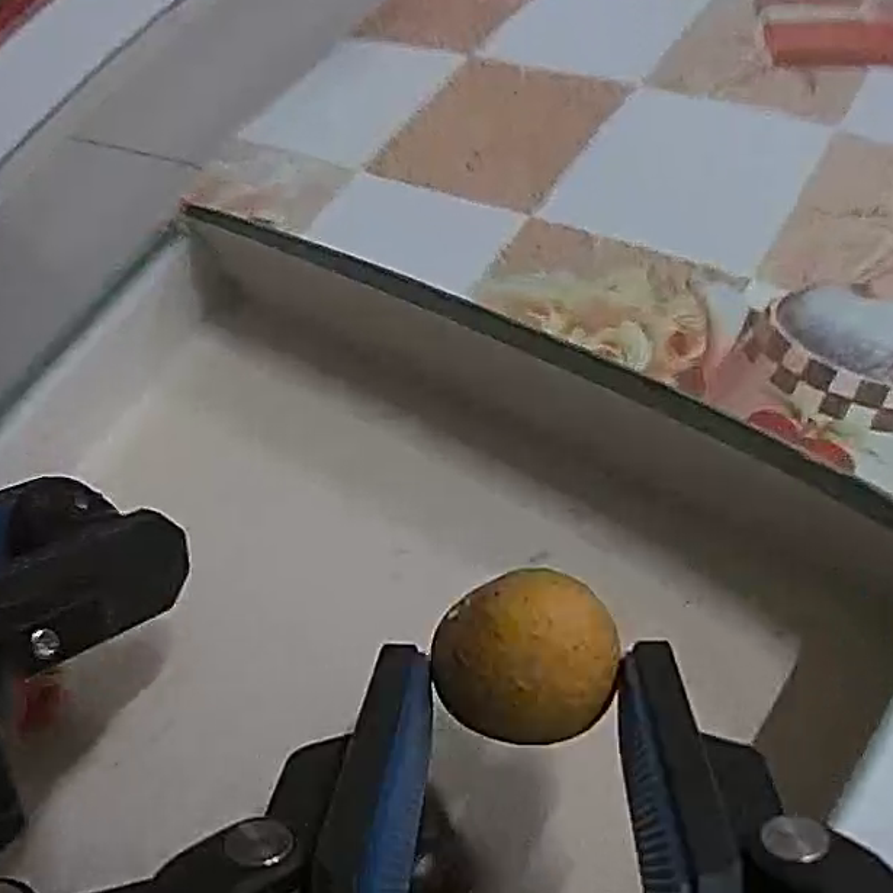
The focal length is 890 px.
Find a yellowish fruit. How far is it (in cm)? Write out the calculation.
Location: (529, 654)
Edge pixels: (445, 702), (611, 619)
Size in pixels = sqrt((611 - 445)**2 + (702 - 619)**2) = 186 px
Physical size ~ 2.5 cm
Depth = focal length * physical size / size in pixels = 890 * 2.5 / 186 = 12.0 cm
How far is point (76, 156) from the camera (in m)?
1.459
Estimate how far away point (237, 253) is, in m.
0.226
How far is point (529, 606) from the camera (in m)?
0.116
